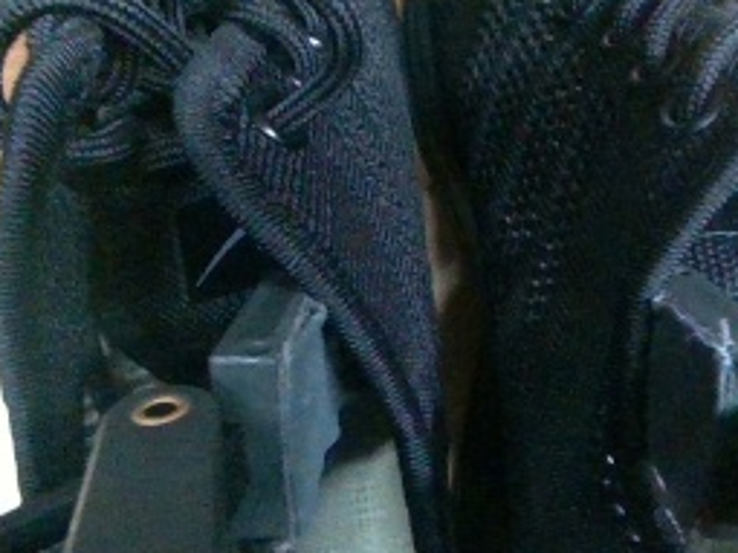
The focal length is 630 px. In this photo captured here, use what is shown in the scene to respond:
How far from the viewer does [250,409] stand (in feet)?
0.25

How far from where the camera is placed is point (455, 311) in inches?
7.57

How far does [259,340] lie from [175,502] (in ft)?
0.08

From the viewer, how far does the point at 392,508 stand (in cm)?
13.0

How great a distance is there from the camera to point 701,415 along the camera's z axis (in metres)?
0.07

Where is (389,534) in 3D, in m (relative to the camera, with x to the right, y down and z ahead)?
(0.005, 0.056, 0.136)

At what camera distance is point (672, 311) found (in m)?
0.08

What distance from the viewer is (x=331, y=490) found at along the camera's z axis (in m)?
0.13

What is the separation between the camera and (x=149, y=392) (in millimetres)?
75

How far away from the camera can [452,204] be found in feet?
0.64

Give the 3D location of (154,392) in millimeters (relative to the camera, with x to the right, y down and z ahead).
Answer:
(-25, 14, 75)

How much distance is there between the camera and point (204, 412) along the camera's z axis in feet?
0.23

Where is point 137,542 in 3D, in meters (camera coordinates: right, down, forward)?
(-0.020, 0.023, 0.055)
